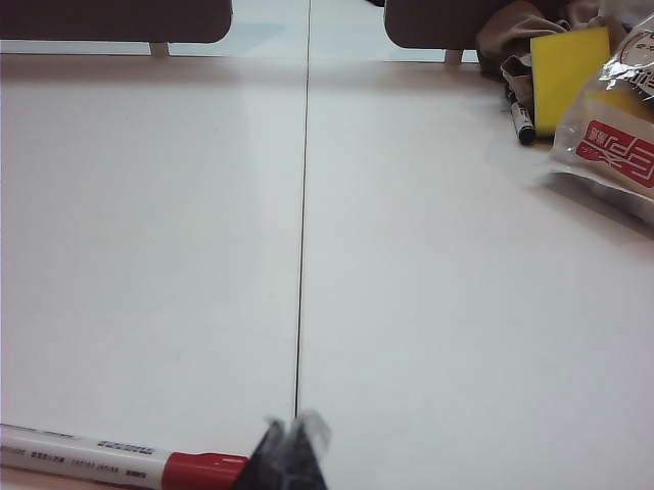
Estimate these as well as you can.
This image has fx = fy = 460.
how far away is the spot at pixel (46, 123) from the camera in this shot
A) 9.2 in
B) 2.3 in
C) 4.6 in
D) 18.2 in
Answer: D
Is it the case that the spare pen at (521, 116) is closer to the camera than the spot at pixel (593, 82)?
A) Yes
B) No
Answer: B
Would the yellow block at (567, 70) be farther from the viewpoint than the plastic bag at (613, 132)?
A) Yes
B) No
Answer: A
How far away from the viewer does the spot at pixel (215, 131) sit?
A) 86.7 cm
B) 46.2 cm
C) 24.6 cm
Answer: B
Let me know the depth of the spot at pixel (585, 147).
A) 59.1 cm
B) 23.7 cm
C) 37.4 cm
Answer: C
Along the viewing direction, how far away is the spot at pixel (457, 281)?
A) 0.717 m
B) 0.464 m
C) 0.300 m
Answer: C
